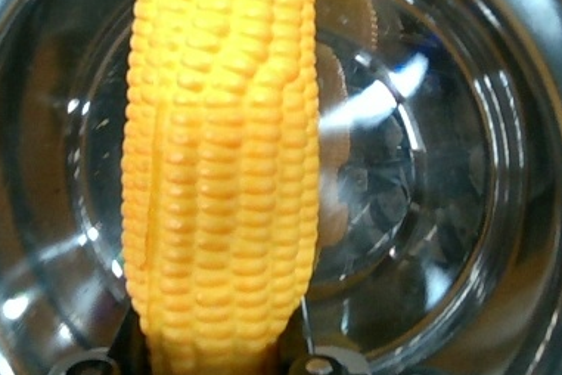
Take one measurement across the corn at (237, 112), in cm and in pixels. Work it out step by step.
True size ≈ 4.0 cm
Edges: (127, 112), (317, 112)
Apparent size = 317 − 127 = 190 px
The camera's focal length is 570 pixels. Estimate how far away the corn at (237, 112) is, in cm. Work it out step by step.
Distance = focal length × true size ÷ apparent size = 570 × 4.0 ÷ 190 = 12.0 cm
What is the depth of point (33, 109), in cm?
22.0
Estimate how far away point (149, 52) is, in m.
0.113
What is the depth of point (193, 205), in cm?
11.2
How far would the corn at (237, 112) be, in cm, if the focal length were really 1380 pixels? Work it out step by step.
Distance = focal length × true size ÷ apparent size = 1380 × 4.0 ÷ 190 = 29.1 cm
